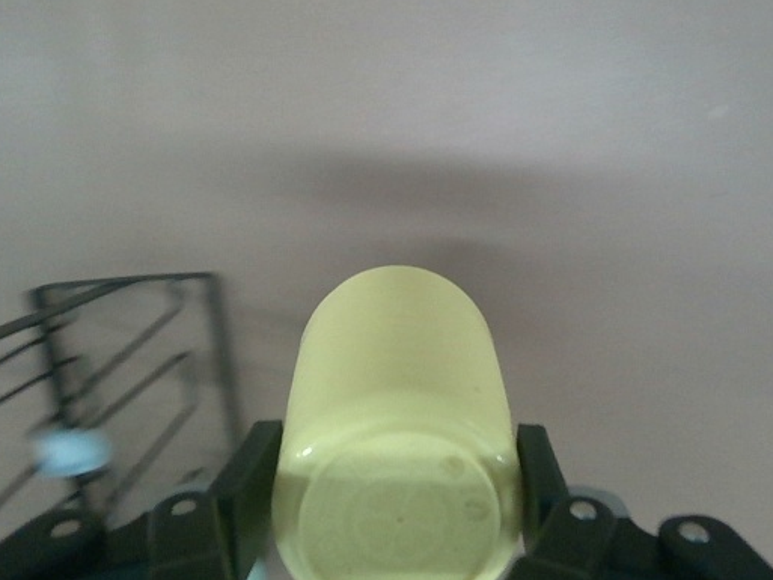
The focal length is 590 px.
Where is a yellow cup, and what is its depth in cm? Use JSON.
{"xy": [397, 506], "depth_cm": 13.0}
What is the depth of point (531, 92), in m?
0.362
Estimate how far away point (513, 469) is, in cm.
13.3
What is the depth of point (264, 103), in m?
0.375
